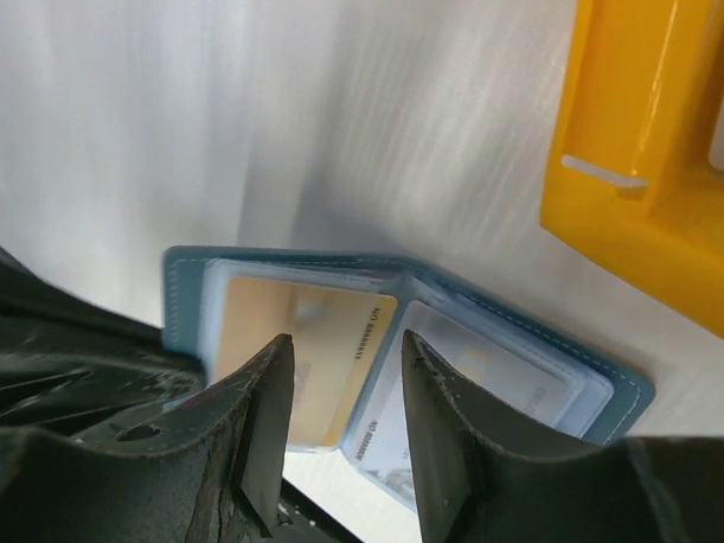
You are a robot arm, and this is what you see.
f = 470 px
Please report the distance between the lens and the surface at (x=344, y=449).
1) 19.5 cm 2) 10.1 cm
1) 19.5 cm
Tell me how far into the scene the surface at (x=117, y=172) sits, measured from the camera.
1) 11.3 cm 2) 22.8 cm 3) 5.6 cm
2) 22.8 cm
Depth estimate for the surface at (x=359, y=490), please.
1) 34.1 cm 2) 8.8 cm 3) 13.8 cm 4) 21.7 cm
4) 21.7 cm
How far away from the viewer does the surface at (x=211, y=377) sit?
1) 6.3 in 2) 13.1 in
1) 6.3 in
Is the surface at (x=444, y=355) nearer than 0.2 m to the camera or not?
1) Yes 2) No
1) Yes
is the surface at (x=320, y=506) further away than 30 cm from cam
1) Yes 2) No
2) No
